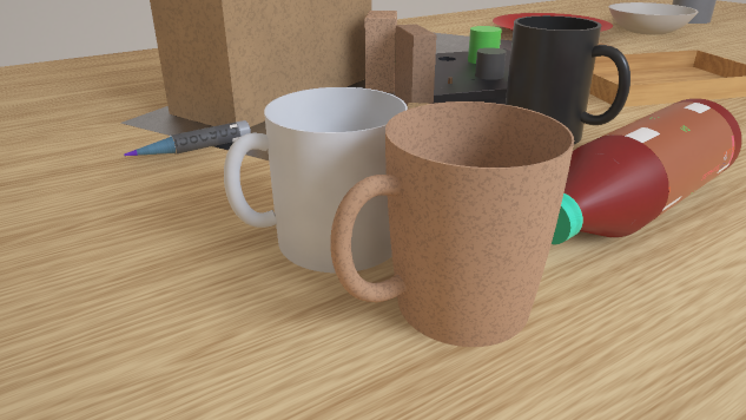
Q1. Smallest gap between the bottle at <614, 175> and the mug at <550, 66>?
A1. 3cm

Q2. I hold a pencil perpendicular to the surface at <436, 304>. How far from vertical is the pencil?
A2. 84 degrees

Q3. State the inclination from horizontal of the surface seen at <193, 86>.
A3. 90 degrees

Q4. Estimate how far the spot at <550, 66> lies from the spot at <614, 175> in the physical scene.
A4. 18cm

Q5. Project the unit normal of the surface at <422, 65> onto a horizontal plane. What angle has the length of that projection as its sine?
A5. 90 degrees

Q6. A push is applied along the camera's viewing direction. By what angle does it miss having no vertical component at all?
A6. 29 degrees

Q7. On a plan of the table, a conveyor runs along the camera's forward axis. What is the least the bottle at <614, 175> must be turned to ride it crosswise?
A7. 40 degrees

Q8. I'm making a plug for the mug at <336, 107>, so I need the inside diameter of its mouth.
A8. 9cm

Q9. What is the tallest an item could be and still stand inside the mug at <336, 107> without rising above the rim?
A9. 9cm

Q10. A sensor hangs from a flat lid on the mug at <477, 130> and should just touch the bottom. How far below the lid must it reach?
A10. 10cm

